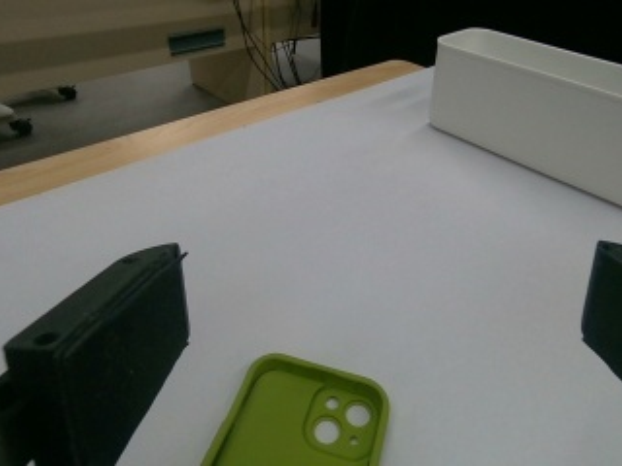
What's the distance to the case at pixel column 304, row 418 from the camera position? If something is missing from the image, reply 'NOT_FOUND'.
21.4 cm

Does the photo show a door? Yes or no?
no

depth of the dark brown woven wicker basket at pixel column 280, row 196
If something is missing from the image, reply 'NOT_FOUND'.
NOT_FOUND

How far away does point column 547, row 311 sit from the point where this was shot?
27.0 cm

